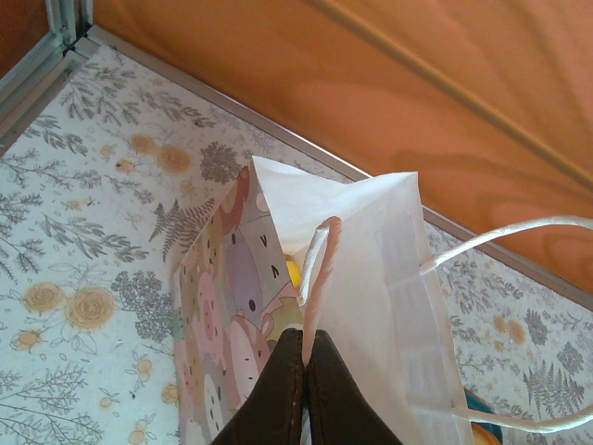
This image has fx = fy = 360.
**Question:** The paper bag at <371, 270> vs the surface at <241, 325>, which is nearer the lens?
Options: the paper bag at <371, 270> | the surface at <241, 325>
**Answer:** the surface at <241, 325>

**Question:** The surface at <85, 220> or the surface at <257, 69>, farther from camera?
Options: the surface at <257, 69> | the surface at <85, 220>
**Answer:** the surface at <257, 69>

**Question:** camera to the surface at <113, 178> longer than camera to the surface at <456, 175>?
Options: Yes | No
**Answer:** No

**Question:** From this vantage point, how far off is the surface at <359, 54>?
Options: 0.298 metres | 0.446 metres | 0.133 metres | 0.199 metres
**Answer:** 0.446 metres

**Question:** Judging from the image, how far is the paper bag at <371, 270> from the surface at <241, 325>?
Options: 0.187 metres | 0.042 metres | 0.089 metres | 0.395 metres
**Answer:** 0.089 metres

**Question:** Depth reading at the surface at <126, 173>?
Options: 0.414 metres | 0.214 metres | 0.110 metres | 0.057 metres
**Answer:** 0.414 metres

